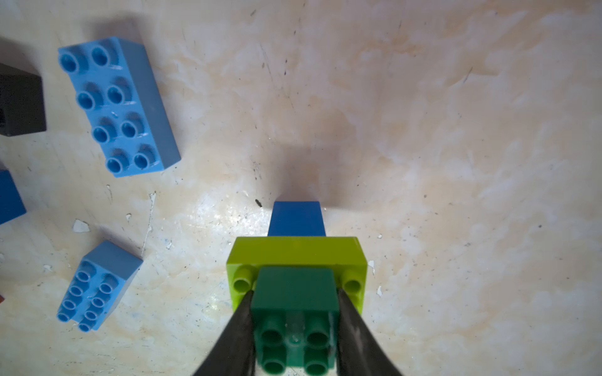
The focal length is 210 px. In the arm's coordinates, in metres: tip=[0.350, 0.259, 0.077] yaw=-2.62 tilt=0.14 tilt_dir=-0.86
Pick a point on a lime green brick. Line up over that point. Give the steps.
Lime green brick: at (296, 252)
Going straight down, the gripper lands at: (295, 302)
Offset right in the picture ≈ 0.001 m
Offset up in the picture ≈ 0.024 m
Picture right, in the arm's axes = (cos(yaw), sin(yaw)) = (cos(-2.62), sin(-2.62)) = (-0.867, -0.498)
Picture up, in the arm's axes = (-sin(yaw), cos(yaw)) = (0.498, -0.867)
Move = offset right × picture right + offset up × picture up = 0.001 × (-0.867, -0.498) + 0.024 × (0.498, -0.867) = (0.011, -0.021) m
Goal = tip + move = (0.350, 0.259) + (0.011, -0.021) = (0.361, 0.238) m
Length of the move = √(0.011² + (-0.021)²) = 0.024 m
Lined up before the move (within 0.02 m)? 0.024 ≥ 0.02, so no
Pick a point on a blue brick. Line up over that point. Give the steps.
Blue brick: at (297, 218)
Going straight down, the gripper lands at: (295, 302)
Offset right in the picture ≈ 0.000 m
Offset up in the picture ≈ 0.017 m
Picture right, in the arm's axes = (cos(yaw), sin(yaw)) = (cos(-2.62), sin(-2.62)) = (-0.867, -0.498)
Picture up, in the arm's axes = (-sin(yaw), cos(yaw)) = (0.498, -0.867)
Move = offset right × picture right + offset up × picture up = 0.000 × (-0.867, -0.498) + 0.017 × (0.498, -0.867) = (0.008, -0.015) m
Goal = tip + move = (0.350, 0.259) + (0.008, -0.015) = (0.358, 0.244) m
Length of the move = √(0.008² + (-0.015)²) = 0.017 m
Lined up before the move (within 0.02 m)? 0.017 < 0.02, so yes
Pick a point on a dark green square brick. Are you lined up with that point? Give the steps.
Dark green square brick: at (295, 320)
Going straight down, the gripper lands at: (295, 302)
Offset right in the picture ≈ 0.001 m
Offset up in the picture ≈ 0.013 m (measured in the arm's xy plane; from this camera angle, the point appears below the landing spot)
Picture right, in the arm's axes = (cos(yaw), sin(yaw)) = (cos(-2.62), sin(-2.62)) = (-0.867, -0.498)
Picture up, in the arm's axes = (-sin(yaw), cos(yaw)) = (0.498, -0.867)
Move = offset right × picture right + offset up × picture up = 0.001 × (-0.867, -0.498) + 0.013 × (0.498, -0.867) = (0.006, -0.012) m
Goal = tip + move = (0.350, 0.259) + (0.006, -0.012) = (0.356, 0.247) m
Length of the move = √(0.006² + (-0.012)²) = 0.013 m
Lined up (within 0.02 m)? 0.013 < 0.02, so yes
